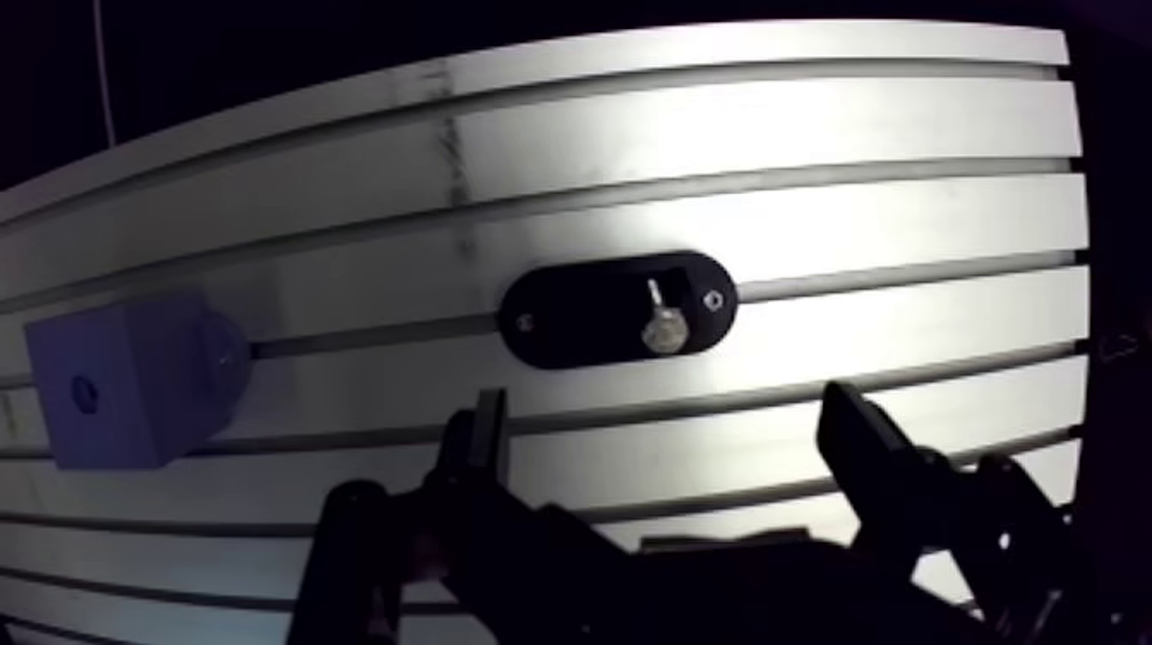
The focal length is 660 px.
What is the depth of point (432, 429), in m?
0.317
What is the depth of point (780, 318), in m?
0.287
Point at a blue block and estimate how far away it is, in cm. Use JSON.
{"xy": [131, 381], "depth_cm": 24.3}
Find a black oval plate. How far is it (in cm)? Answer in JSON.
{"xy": [585, 318], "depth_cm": 27.5}
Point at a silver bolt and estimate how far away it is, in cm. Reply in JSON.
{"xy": [659, 330], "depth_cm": 24.0}
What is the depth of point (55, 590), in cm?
35.9
